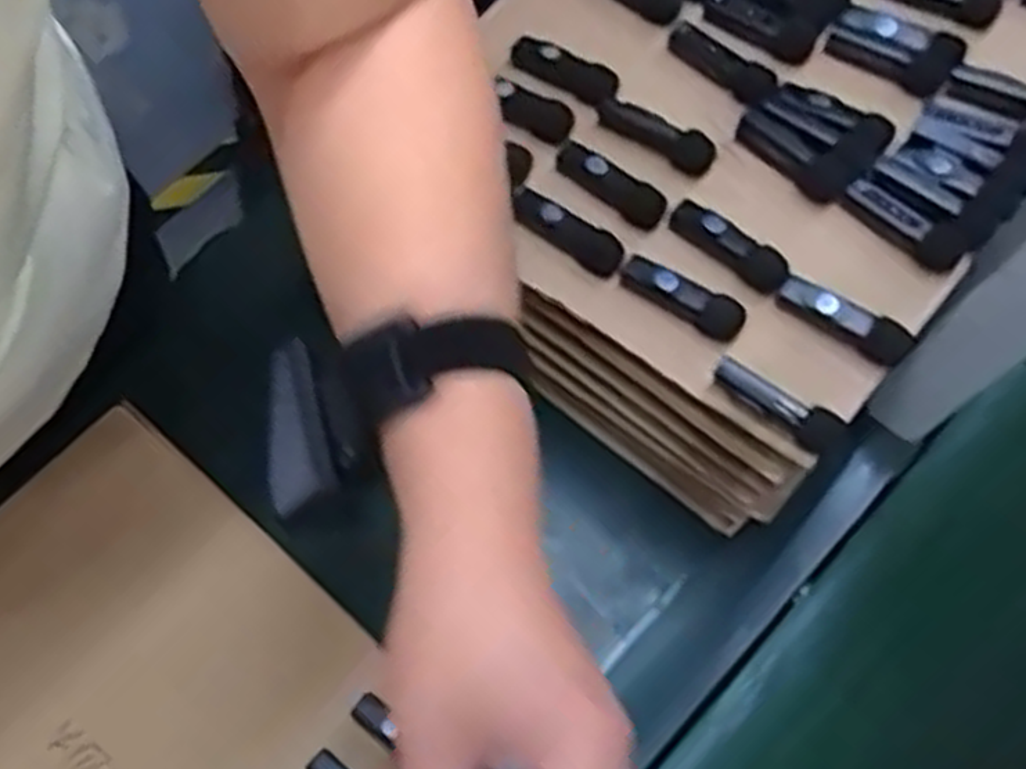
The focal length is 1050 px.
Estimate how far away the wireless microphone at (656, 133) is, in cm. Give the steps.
Opposite edges: (603, 101), (711, 165)
Real span parallel to the image plane: about 6.7 cm
Apparent span = sqrt((711 - 603)^2 + (165 - 101)^2) = 126 px
Depth = focal length * real span / apparent span = 1050 * 6.7 / 126 = 55.8 cm
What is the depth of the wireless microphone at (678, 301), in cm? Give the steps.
Opposite edges: (620, 268), (741, 328)
Real span parallel to the image plane: about 6.6 cm
Apparent span = sqrt((741 - 620)^2 + (328 - 268)^2) = 135 px
Depth = focal length * real span / apparent span = 1050 * 6.6 / 135 = 51.3 cm
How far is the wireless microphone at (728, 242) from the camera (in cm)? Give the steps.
Opposite edges: (677, 207), (785, 283)
Real span parallel to the image plane: about 6.6 cm
Apparent span = sqrt((785 - 677)^2 + (283 - 207)^2) = 132 px
Depth = focal length * real span / apparent span = 1050 * 6.6 / 132 = 52.5 cm
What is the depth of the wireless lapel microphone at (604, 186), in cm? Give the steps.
Opposite edges: (561, 148), (660, 221)
Real span parallel to the image plane: about 6.4 cm
Apparent span = sqrt((660 - 561)^2 + (221 - 148)^2) = 123 px
Depth = focal length * real span / apparent span = 1050 * 6.4 / 123 = 54.6 cm
